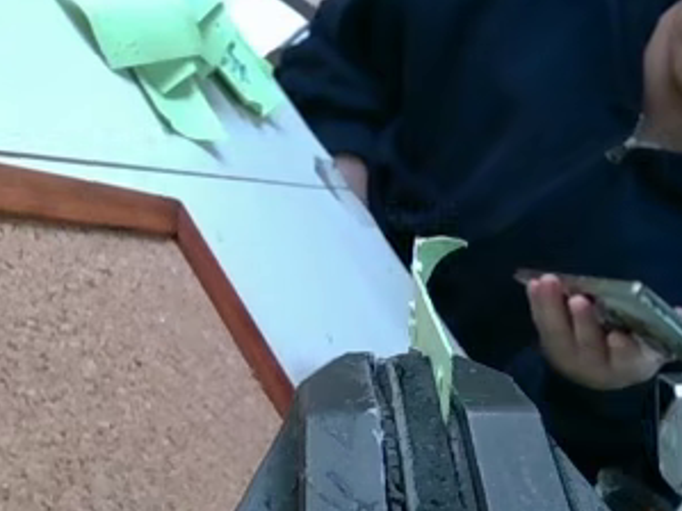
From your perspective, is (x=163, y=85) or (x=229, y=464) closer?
(x=229, y=464)

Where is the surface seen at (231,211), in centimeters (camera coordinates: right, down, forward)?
(-5.4, -2.1, 43.8)

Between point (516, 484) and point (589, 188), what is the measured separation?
27.72 inches

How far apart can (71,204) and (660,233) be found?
0.577 m

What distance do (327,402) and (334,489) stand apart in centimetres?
1.1

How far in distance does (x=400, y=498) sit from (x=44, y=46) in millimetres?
340

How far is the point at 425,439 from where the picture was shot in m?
0.075

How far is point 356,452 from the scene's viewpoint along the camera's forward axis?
0.236ft

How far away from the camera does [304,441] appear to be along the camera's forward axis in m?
0.073

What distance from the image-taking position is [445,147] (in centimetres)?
79.7

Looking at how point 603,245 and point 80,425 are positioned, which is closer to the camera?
point 80,425

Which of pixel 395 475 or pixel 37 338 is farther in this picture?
pixel 37 338

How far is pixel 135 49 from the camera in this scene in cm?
42.0

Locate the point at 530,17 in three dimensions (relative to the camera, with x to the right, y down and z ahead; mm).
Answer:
(164, -206, 799)

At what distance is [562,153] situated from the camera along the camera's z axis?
759mm

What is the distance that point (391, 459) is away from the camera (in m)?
0.072

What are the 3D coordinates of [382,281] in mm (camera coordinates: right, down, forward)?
(26, 18, 584)

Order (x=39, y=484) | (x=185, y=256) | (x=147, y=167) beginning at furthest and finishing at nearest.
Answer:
(x=147, y=167), (x=185, y=256), (x=39, y=484)

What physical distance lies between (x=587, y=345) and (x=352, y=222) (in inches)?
7.00

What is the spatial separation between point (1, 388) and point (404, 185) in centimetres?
62.4

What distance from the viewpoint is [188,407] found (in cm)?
26.3

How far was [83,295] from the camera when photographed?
25.3 centimetres

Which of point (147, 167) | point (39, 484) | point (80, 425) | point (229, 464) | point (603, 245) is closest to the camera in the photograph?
point (39, 484)
